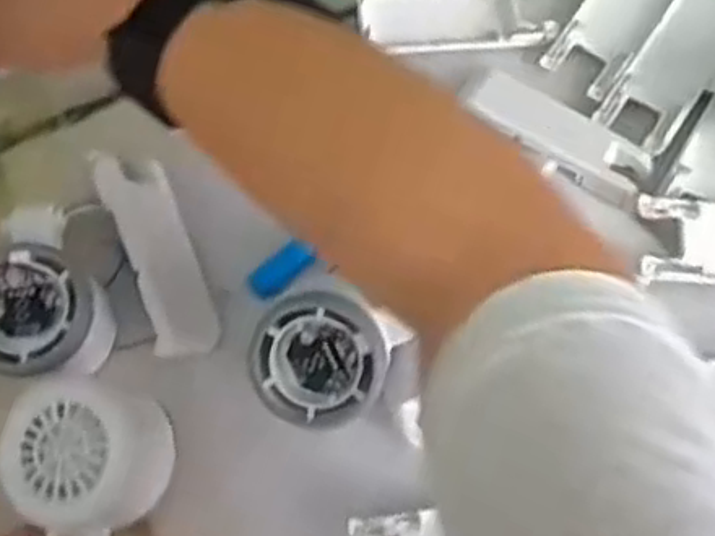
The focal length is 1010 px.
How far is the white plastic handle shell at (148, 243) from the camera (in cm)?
48.6
